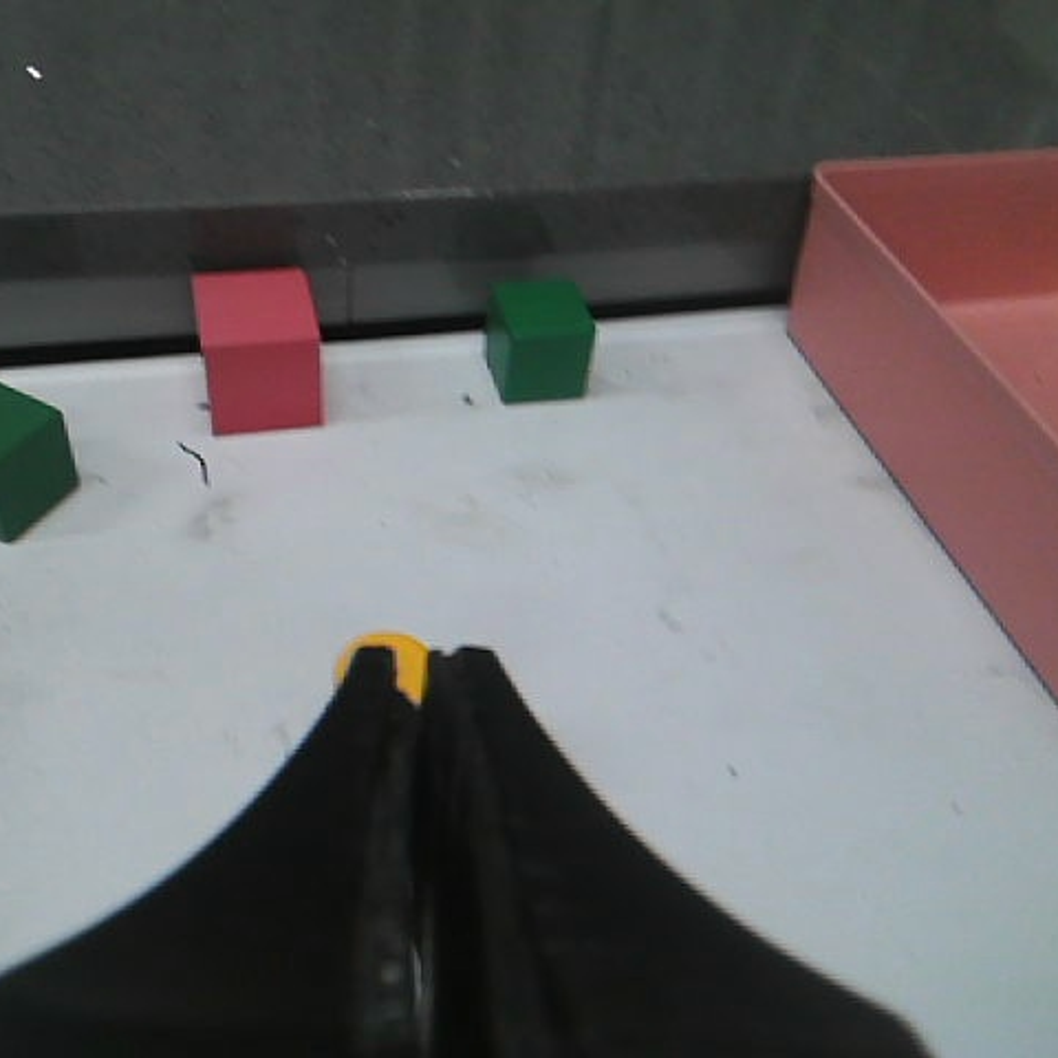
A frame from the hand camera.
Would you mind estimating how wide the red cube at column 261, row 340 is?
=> around 0.056 meters
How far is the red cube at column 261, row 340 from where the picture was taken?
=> around 0.535 meters
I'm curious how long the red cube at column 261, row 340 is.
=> around 0.082 meters
